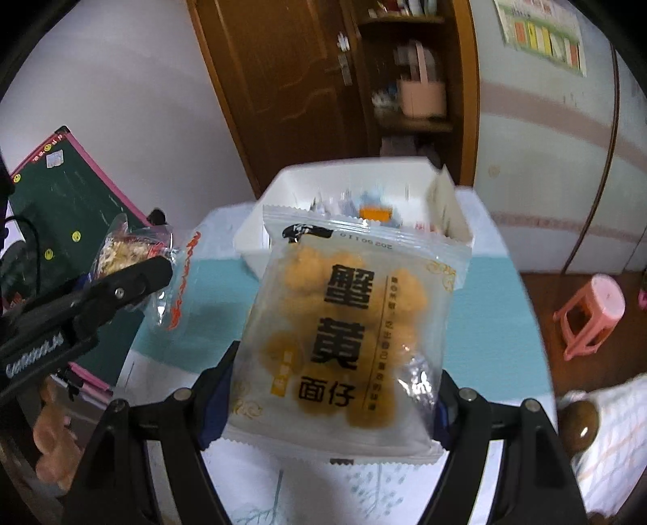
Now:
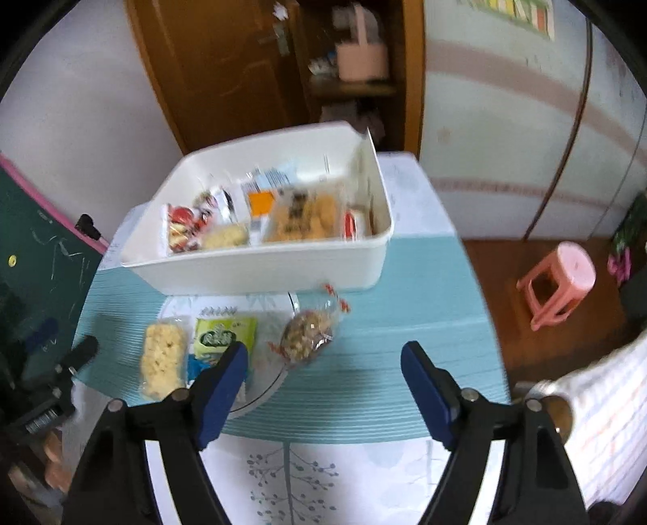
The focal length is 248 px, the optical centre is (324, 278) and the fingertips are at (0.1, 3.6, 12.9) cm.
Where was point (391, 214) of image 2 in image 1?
[472, 231]
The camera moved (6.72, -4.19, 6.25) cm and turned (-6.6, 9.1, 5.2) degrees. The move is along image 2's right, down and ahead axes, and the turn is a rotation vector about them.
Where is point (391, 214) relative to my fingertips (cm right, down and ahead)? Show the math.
Match in image 1: (472, 231)
Lens distortion: too large to triangulate
Estimated depth ≈ 19.3 cm
Right of the camera ≈ 5.5 cm
Down from the camera ≈ -5.2 cm
From the fingertips = (right, down, depth) − fingertips = (5.5, -5.2, 19.3) − (0.1, 3.6, 12.9) = (5.4, -8.8, 6.4) cm
Would closing now pinch that exact spot? no
